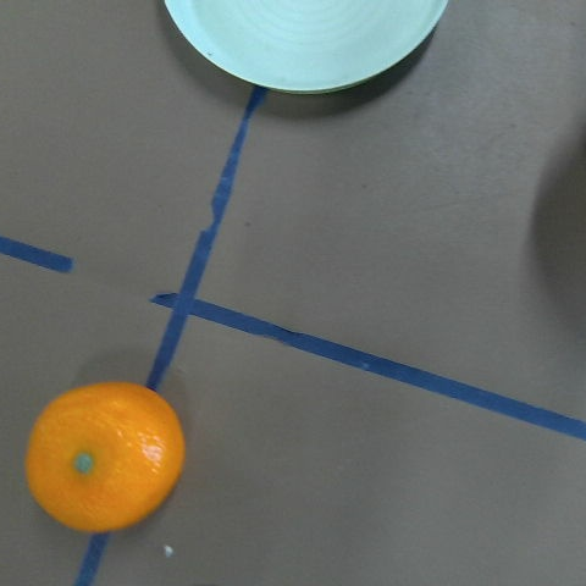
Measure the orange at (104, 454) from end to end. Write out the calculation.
Real span ≈ 7.2 cm
Edges: (104, 382), (104, 530)
Span in the image = 530 - 382 = 148 px
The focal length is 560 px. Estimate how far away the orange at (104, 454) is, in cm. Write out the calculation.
Distance from the camera = focal length · real span / span in the image = 560 · 7.2 / 148 = 27.2 cm
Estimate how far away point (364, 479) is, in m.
0.316
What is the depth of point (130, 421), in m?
0.281
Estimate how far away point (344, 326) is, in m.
0.328
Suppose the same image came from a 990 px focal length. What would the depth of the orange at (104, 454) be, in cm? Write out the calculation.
Distance from the camera = focal length · real span / span in the image = 990 · 7.2 / 148 = 48.2 cm
